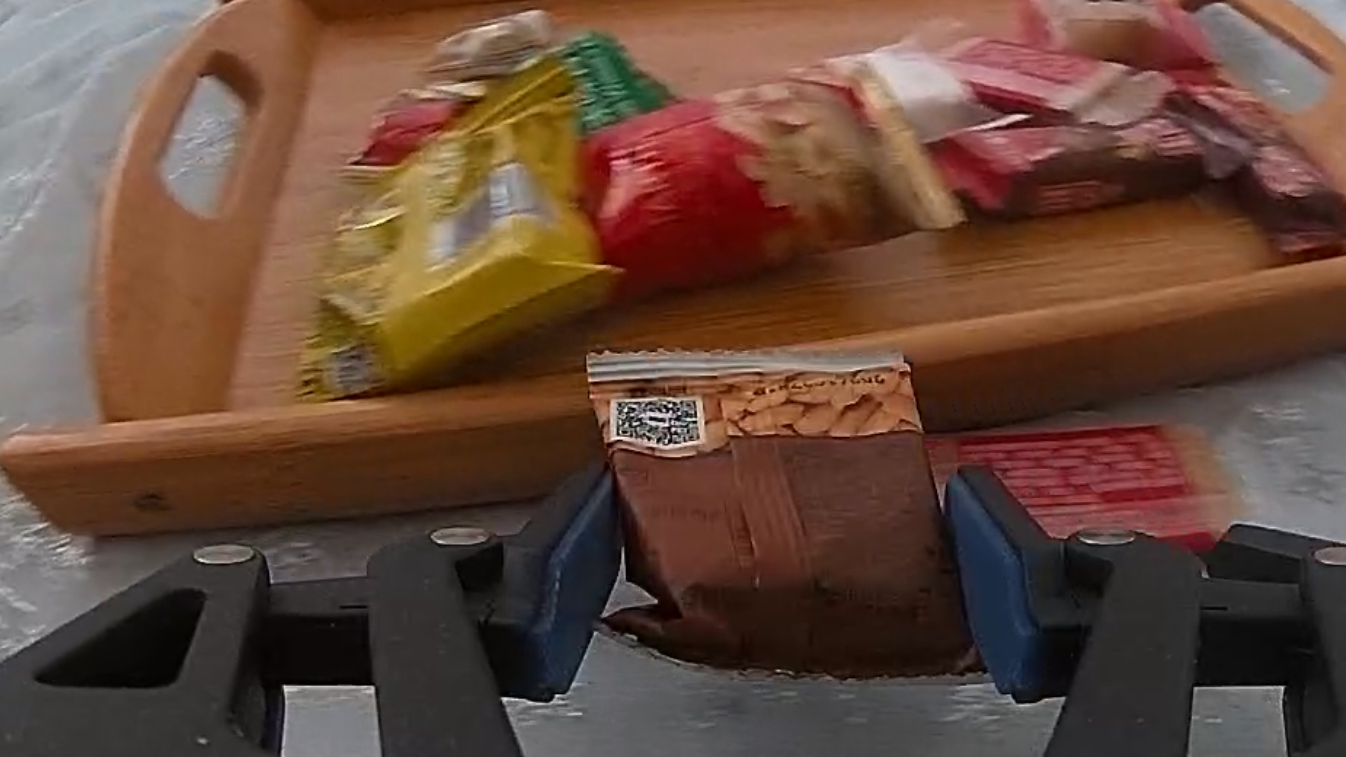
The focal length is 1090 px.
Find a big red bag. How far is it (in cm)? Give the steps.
Location: (738, 195)
Edges: (742, 89), (786, 263)
Size in pixels = √((786 − 742)² + (263 − 89)²) = 179 px
Actual size ≈ 4.1 cm
Depth = focal length × actual size / size in pixels = 1090 × 4.1 / 179 = 25.0 cm
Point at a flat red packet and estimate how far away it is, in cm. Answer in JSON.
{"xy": [1068, 472], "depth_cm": 20.3}
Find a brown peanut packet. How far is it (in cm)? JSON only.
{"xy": [777, 516], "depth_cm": 14.2}
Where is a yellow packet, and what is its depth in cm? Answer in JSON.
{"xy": [462, 262], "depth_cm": 20.0}
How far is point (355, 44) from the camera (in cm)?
35.8
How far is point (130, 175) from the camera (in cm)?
22.7
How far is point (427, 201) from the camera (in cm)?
22.5
